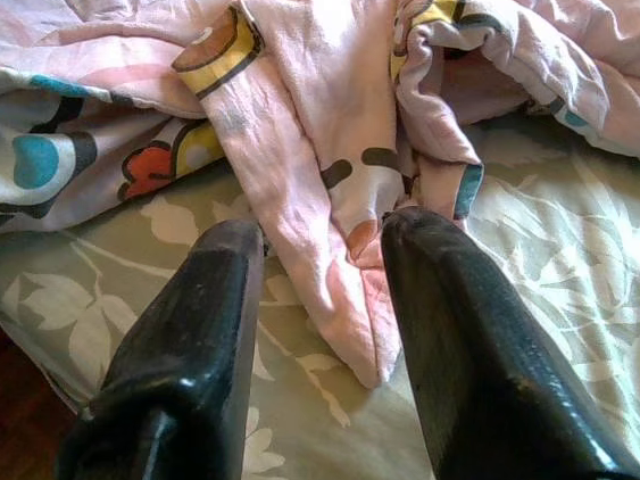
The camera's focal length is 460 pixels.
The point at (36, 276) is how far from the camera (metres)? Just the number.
0.257

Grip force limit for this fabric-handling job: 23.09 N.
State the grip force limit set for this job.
23.09 N

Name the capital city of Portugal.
Lisbon

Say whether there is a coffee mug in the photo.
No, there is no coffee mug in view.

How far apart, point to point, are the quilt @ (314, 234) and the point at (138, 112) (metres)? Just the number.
0.116

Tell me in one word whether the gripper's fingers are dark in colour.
Yes

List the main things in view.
Pink printed fabric, green leaf-patterned fabric, black gripper fingers

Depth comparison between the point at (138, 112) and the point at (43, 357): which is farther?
point at (43, 357)

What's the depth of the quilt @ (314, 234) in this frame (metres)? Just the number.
0.231

